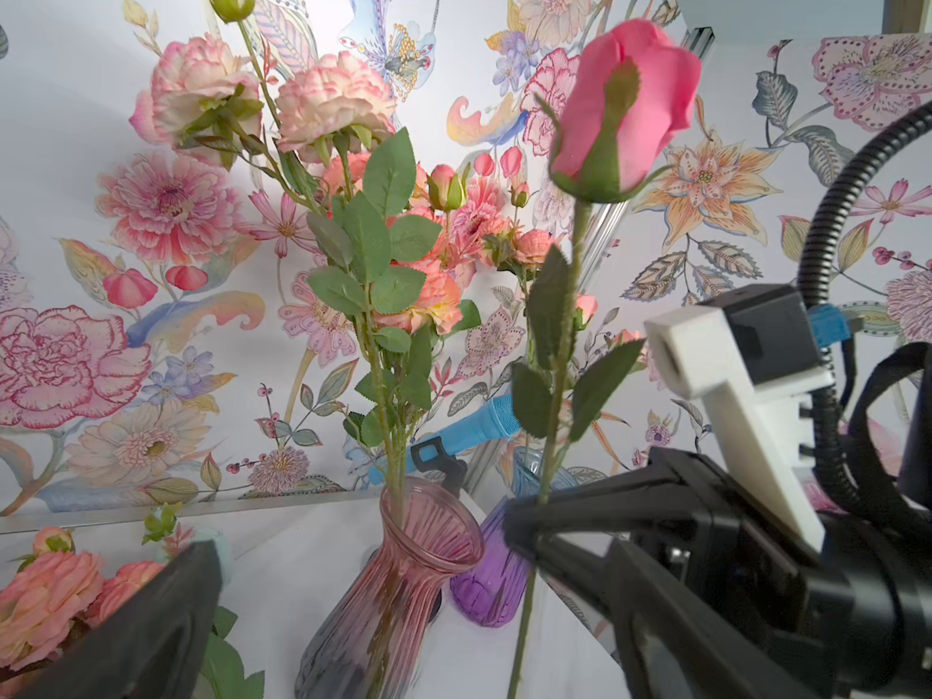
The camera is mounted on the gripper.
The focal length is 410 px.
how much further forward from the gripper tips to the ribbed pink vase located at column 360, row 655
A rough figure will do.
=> approximately 0.13 meters
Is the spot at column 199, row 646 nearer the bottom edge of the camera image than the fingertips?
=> yes
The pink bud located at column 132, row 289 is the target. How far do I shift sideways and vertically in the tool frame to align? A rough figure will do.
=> left: 0.29 meters, then down: 0.06 meters
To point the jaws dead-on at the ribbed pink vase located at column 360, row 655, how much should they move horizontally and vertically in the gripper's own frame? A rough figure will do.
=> left: 0.04 meters, then down: 0.29 meters
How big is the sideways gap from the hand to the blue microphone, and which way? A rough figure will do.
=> right: 0.10 meters
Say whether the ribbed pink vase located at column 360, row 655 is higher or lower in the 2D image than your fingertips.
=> lower
